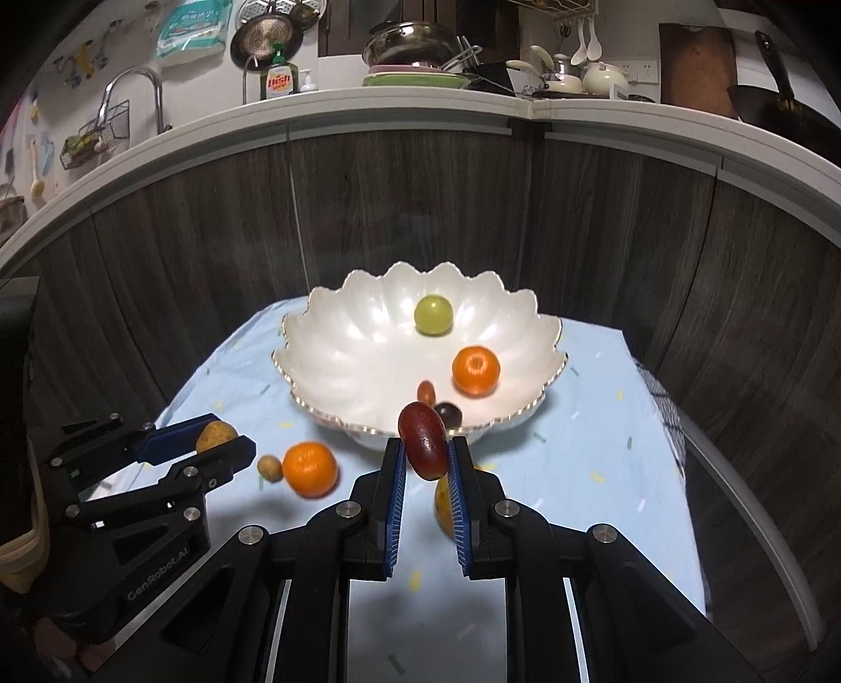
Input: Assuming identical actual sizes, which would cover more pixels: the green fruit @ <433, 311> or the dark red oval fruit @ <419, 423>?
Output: the dark red oval fruit
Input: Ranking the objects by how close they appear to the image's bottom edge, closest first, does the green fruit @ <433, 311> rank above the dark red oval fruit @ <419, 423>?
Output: no
